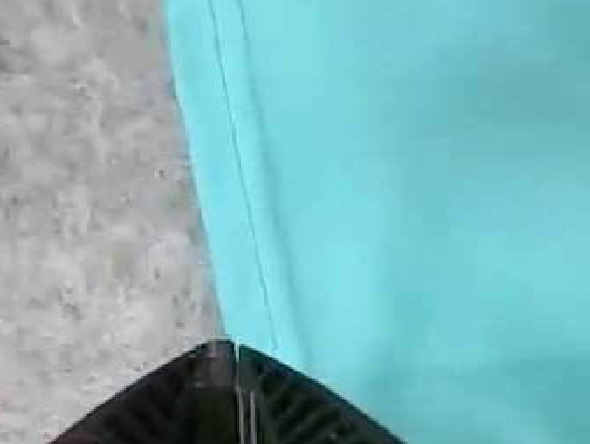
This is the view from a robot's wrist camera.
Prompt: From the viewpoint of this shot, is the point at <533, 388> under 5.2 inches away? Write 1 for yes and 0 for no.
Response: 0

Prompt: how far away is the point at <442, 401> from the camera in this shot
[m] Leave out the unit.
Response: 0.209

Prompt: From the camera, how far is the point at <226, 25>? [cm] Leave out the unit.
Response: 18.4

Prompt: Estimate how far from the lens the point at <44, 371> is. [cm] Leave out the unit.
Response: 20.7

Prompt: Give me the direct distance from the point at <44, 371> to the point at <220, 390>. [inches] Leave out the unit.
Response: 4.2

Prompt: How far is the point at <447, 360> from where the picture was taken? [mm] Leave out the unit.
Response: 206

